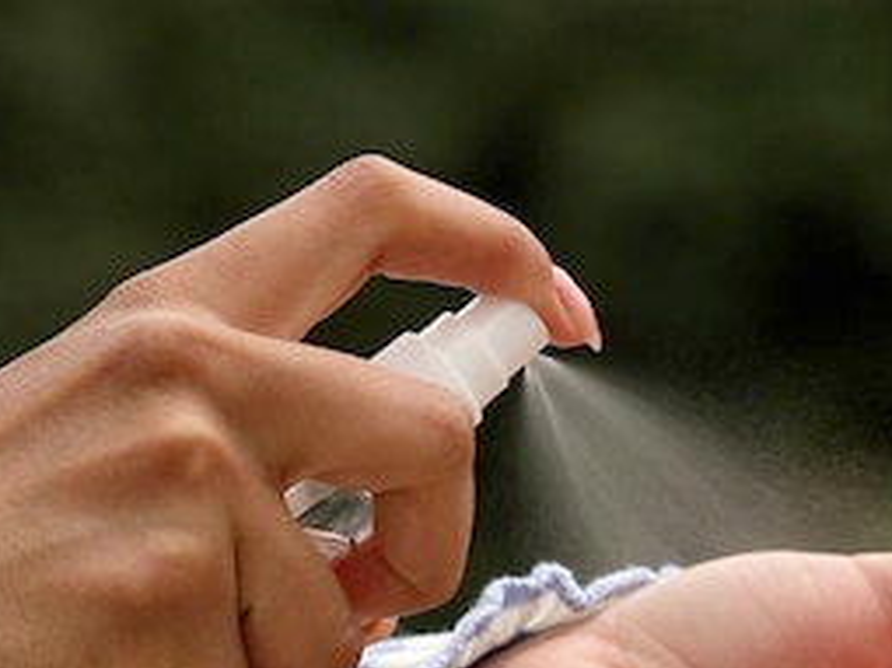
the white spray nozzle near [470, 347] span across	2.2 centimeters
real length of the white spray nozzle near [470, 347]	3.6 centimeters
